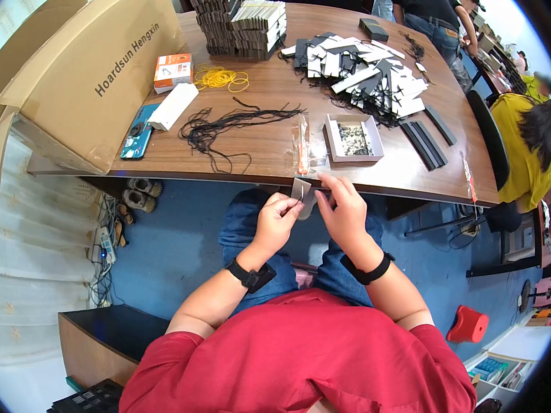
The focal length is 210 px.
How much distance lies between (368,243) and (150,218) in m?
1.188

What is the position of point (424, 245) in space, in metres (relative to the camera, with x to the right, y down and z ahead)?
(0.951, 0.251, 1.086)

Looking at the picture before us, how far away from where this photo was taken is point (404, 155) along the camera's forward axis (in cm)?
39.9

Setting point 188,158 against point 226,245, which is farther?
point 226,245

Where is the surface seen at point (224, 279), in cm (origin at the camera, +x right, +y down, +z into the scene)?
(-8.9, 13.2, 35.7)

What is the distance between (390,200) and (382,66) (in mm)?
869

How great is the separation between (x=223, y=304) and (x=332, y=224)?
9.26 inches

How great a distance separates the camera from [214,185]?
1.190 meters

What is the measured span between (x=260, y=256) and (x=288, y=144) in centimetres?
21.6

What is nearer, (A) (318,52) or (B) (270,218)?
(B) (270,218)

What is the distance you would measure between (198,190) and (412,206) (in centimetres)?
125.9

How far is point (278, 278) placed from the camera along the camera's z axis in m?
0.502

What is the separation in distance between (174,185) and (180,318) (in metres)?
1.038

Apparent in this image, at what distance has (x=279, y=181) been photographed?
0.388m

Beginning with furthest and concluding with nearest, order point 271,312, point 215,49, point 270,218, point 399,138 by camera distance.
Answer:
1. point 215,49
2. point 399,138
3. point 270,218
4. point 271,312

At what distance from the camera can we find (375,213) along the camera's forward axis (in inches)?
45.91

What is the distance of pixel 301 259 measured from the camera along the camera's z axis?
103.0 centimetres

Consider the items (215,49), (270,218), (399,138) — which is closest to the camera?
(270,218)

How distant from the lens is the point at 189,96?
42.2 centimetres

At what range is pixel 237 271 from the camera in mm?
365

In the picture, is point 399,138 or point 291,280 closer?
point 399,138

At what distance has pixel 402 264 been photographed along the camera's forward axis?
109.6cm

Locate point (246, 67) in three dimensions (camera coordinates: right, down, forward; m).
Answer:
(-0.069, -0.365, 0.470)
